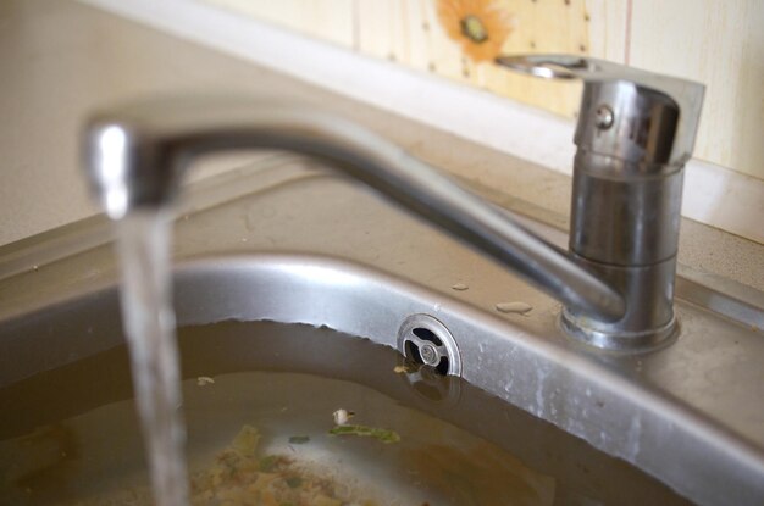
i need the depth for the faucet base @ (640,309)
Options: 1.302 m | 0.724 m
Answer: 0.724 m
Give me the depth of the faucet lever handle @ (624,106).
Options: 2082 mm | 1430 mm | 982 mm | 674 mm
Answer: 674 mm
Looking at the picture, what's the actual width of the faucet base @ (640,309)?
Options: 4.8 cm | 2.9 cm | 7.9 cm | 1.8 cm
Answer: 4.8 cm
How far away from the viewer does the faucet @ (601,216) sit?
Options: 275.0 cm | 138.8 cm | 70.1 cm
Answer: 70.1 cm
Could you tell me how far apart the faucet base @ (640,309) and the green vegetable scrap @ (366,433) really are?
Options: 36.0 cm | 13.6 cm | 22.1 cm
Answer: 13.6 cm
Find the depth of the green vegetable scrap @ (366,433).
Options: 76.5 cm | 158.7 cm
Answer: 76.5 cm
